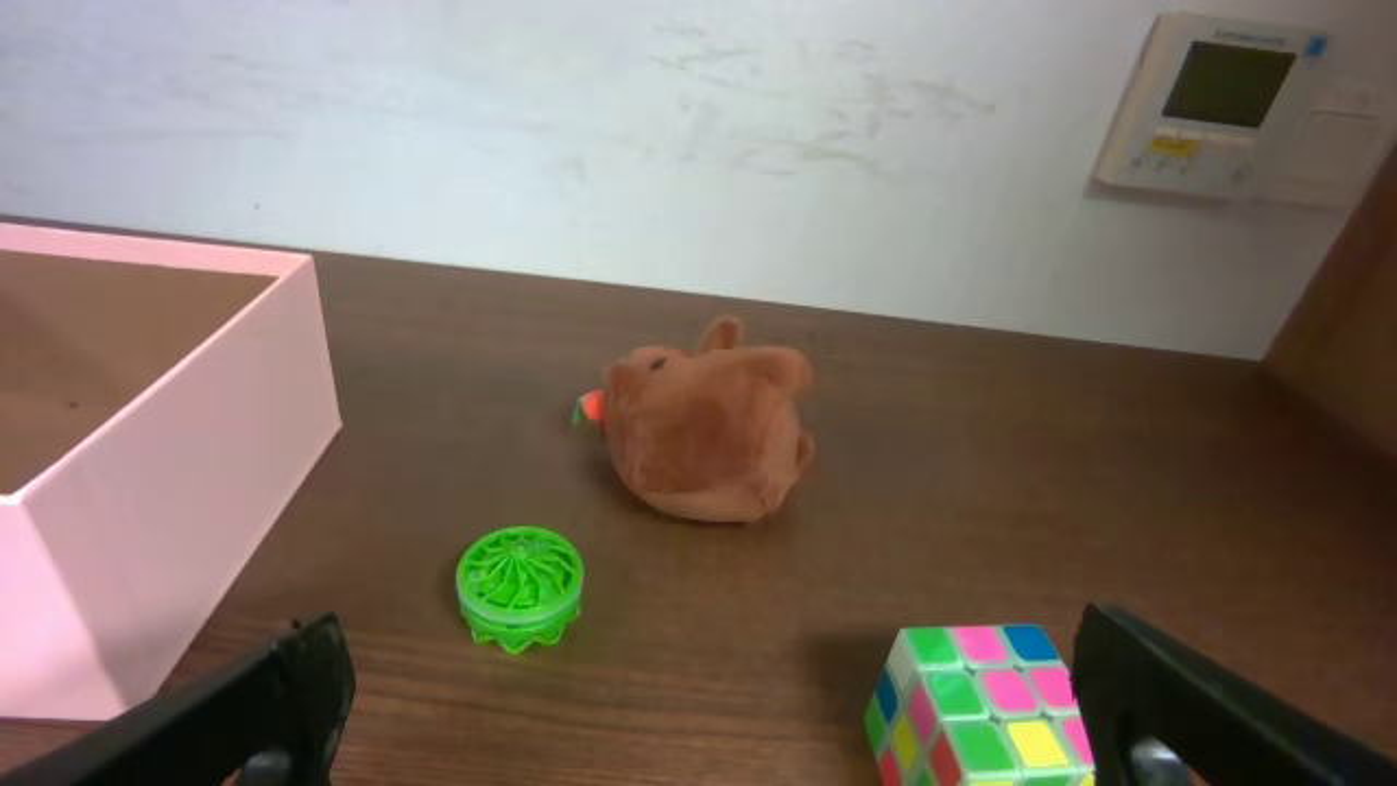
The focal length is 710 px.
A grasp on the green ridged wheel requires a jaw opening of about 5.0cm.
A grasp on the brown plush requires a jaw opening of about 9.9cm.
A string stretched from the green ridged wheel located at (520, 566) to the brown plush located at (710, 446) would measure 10.3cm.
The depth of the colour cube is 22.3cm.
